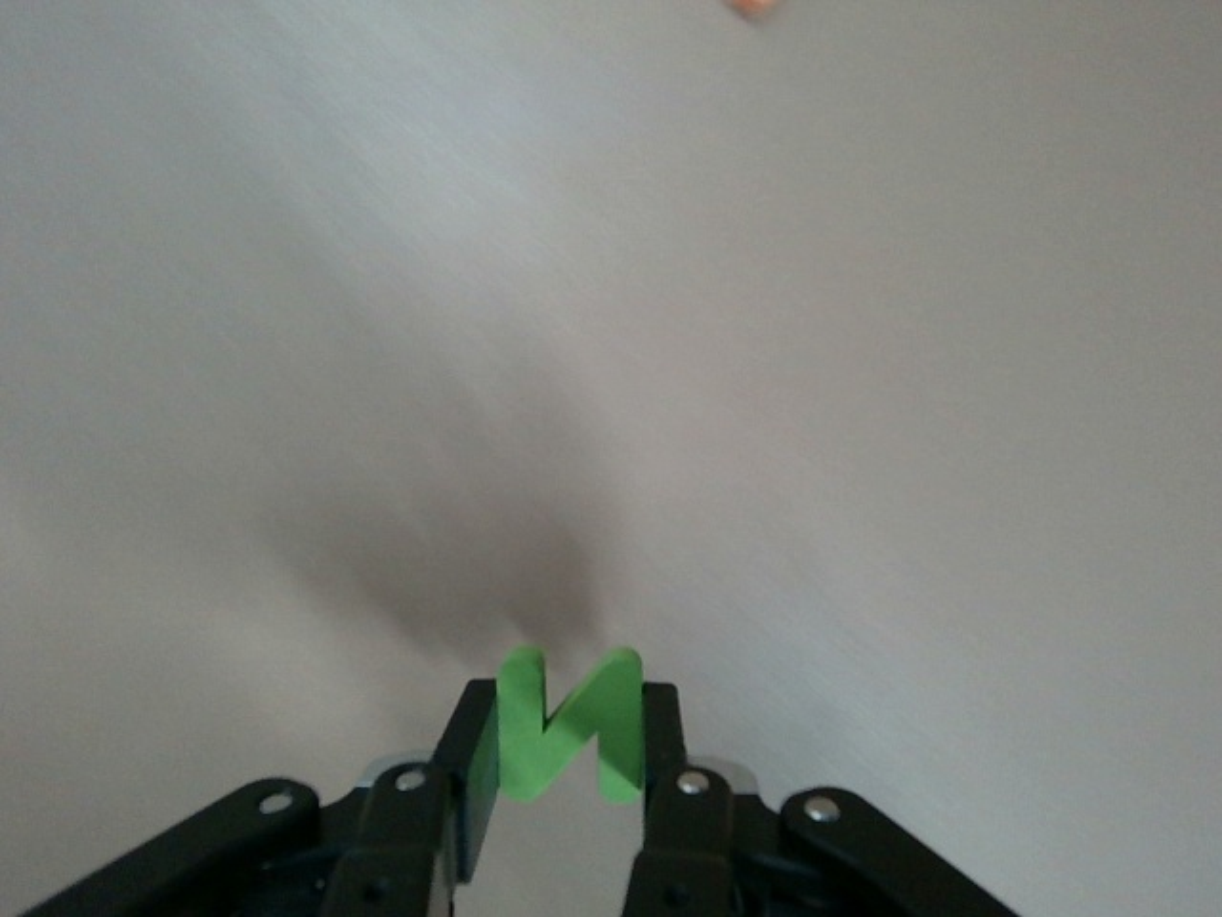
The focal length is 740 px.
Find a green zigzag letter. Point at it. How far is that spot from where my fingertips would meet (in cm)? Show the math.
Where the fingertips would meet: pixel (570, 746), depth ≈ 16.4 cm
Green zigzag letter: pixel (541, 744), depth ≈ 14.2 cm
Forward = object depth − fingertip depth = 14.2 − 16.4 = -2.2 cm
Right of the fingertips ≈ -0.4 cm
Down from the fingertips ≈ -0.9 cm
Straight-line distance = √(forward² + right² + down²) = √((-2.2)² + (-0.4)² + (-0.9)²) = 2.4 cm
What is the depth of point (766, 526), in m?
0.184
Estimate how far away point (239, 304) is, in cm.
16.7
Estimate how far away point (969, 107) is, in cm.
17.6
